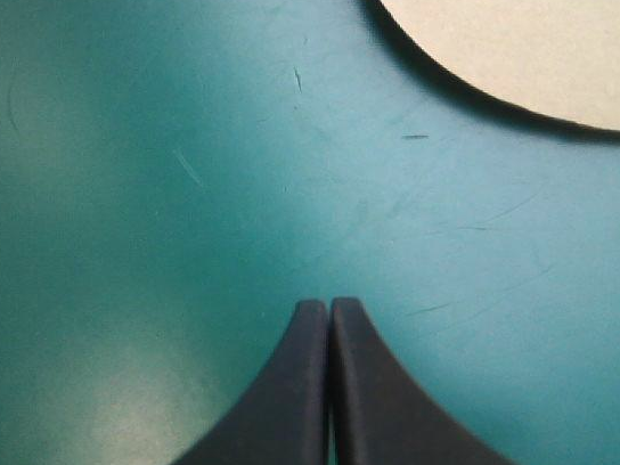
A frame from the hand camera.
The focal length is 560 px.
[request] How far does the camera sit from the surface at (202, 226), in cm?
[reply] Approx. 17.9 cm
[request] From the camera's point of view, is the surface at (30, 24) more than 8 cm away? Write 1 for yes and 0 for no.
[reply] 1
[request] How far apart are the surface at (30, 24) and the surface at (203, 313) in real space, point to point, in cm?
[reply] Approx. 11.8 cm
[request] Quick check: how far is the surface at (596, 22) from the surface at (600, 299), in cm?
[reply] Approx. 9.2 cm
[request] Depth reading at the surface at (393, 29), in cm?
[reply] Approx. 18.7 cm
[request] Please report the distance between the lens and the surface at (596, 22). Answer in cm.
[reply] Approx. 18.4 cm
[request] Estimate depth: the surface at (600, 299). Answer in cm.
[reply] Approx. 17.1 cm
